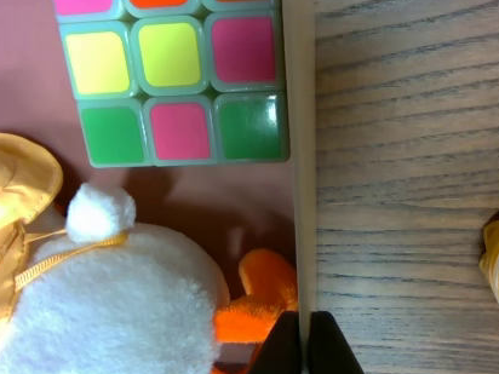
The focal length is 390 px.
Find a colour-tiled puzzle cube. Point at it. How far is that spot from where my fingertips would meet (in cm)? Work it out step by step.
Where the fingertips would meet: at (299, 333), depth: about 9.5 cm
Colour-tiled puzzle cube: at (173, 34), depth: about 10.2 cm
Forward = object depth - fingertip depth = 10.2 - 9.5 = 0.7 cm
Right of the fingertips: about -3.3 cm
Down from the fingertips: about -7.5 cm
Distance = sqrt(forward^2 + right^2 + down^2) = sqrt(0.7^2 + (-3.3)^2 + (-7.5)^2) = 8.2 cm
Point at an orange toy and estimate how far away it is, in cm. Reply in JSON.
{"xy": [246, 318], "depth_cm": 14.4}
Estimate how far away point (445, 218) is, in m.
0.165
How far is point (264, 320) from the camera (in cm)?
14.3
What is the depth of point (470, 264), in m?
0.170
